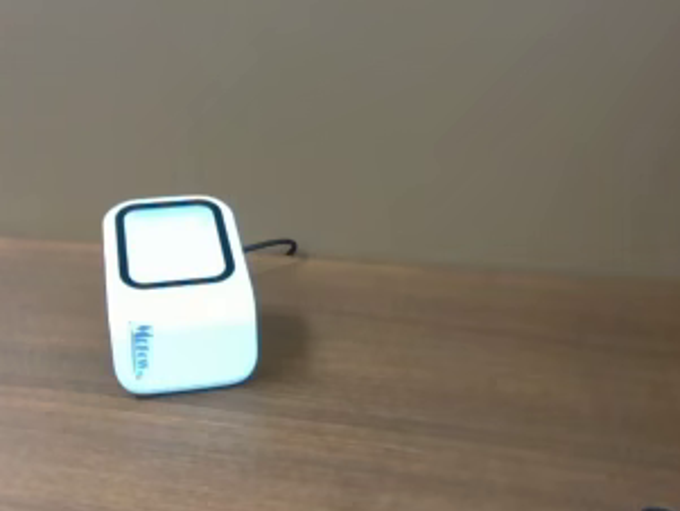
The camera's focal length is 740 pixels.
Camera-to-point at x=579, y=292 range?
23.4 inches

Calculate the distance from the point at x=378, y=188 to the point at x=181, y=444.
11.5 inches

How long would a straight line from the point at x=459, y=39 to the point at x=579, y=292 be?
8.5 inches

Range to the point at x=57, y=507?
13.8 inches

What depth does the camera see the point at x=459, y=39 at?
22.1 inches

